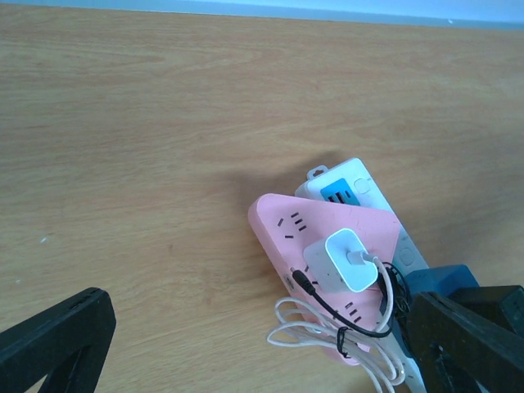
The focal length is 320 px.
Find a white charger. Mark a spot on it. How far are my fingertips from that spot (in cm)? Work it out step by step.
Where the fingertips would meet: at (261, 307), depth ≈ 9.5 cm
White charger: at (341, 265), depth ≈ 21.3 cm
Forward = object depth - fingertip depth = 21.3 - 9.5 = 11.8 cm
Right of the fingertips ≈ 5.4 cm
Down from the fingertips ≈ 1.4 cm
Distance = sqrt(forward^2 + right^2 + down^2) = sqrt(11.8^2 + 5.4^2 + 1.4^2) = 13.1 cm
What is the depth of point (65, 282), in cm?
25.3
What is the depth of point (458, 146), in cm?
43.9
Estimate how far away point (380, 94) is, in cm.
42.9
